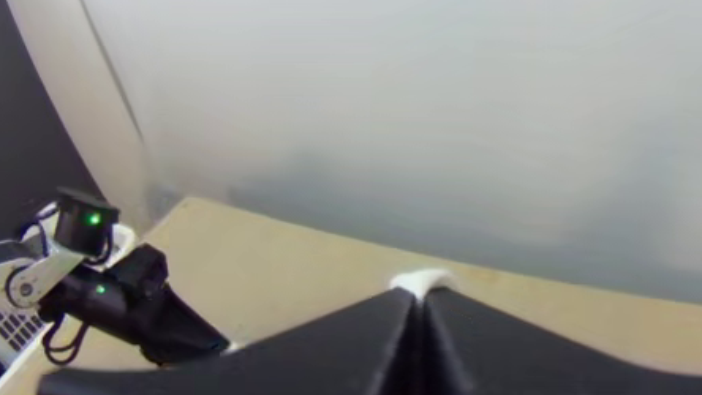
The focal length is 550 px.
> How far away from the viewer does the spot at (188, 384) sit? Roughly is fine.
about 5 cm
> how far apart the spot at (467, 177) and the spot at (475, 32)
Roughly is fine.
about 23 cm
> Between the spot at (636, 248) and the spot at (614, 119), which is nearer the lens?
the spot at (614, 119)
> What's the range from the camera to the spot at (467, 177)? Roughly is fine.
about 76 cm
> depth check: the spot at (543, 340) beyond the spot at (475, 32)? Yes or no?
no
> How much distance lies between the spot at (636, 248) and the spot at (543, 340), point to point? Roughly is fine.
about 70 cm
